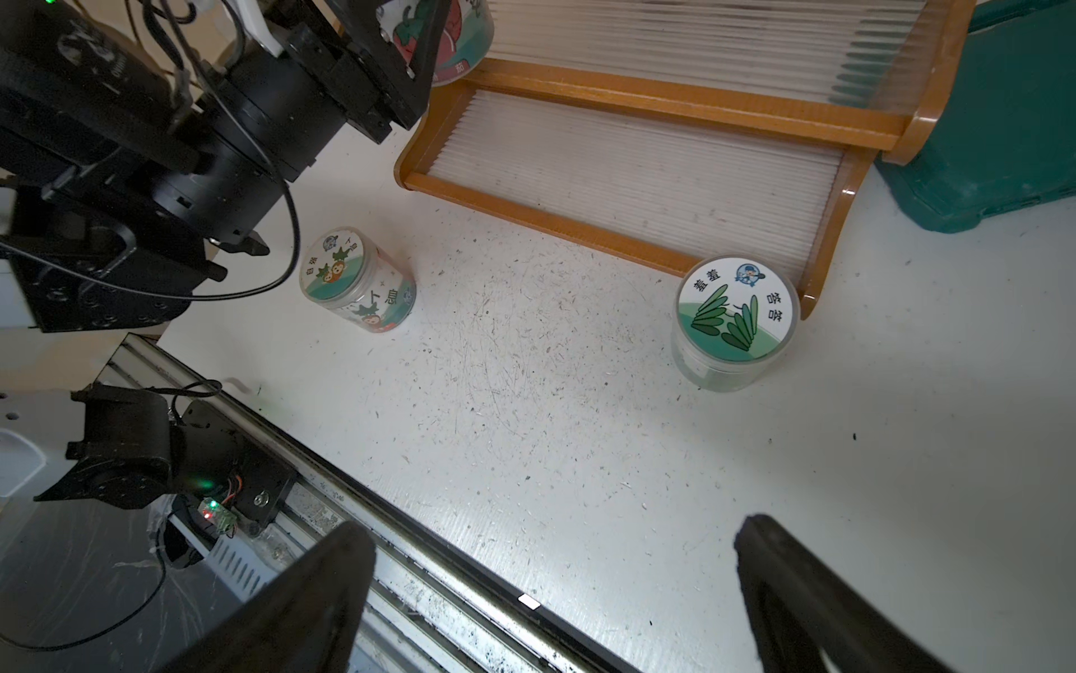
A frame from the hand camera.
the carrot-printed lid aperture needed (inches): 3.1
